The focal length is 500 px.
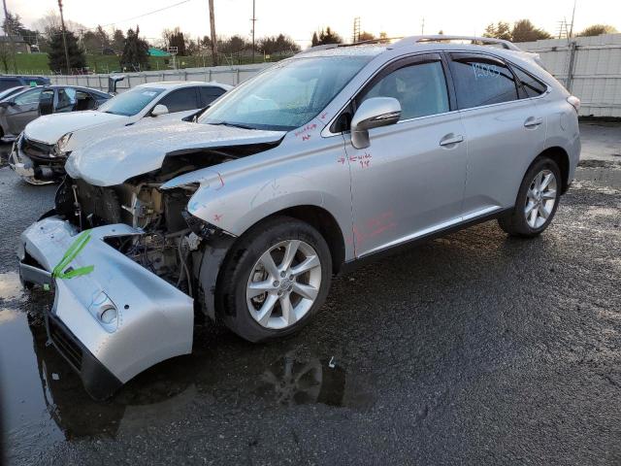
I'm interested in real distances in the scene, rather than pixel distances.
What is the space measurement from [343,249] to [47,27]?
87658 mm

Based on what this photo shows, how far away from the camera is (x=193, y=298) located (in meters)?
2.91

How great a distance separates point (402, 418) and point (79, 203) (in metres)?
2.76

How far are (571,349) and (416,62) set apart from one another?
2296 millimetres

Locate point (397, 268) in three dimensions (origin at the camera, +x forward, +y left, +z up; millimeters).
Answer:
(4484, -772, -315)

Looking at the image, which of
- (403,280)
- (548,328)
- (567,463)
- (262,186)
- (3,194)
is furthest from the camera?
(3,194)

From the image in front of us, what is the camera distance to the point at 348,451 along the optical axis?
7.66ft

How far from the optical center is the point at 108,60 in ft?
255

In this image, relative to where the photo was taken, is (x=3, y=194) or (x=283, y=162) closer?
(x=283, y=162)

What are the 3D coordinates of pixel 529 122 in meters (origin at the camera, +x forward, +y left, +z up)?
(4.52, -1.96, 0.99)

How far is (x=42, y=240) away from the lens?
338cm

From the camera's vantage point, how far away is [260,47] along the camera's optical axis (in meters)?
64.7

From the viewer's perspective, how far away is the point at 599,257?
4715 mm

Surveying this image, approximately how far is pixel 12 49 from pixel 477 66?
185 ft

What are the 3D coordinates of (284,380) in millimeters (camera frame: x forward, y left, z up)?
(2887, 147, -842)

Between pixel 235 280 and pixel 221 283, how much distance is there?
8cm

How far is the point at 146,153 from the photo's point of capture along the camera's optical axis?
9.86 feet

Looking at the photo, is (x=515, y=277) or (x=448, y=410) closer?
(x=448, y=410)

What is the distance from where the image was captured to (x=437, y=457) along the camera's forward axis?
2314 mm

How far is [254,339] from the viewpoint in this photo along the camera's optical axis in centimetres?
309

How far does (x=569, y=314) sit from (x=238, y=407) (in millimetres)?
2496

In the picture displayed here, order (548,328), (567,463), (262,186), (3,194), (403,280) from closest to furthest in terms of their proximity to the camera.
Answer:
(567,463) < (262,186) < (548,328) < (403,280) < (3,194)

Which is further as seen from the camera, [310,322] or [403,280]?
[403,280]
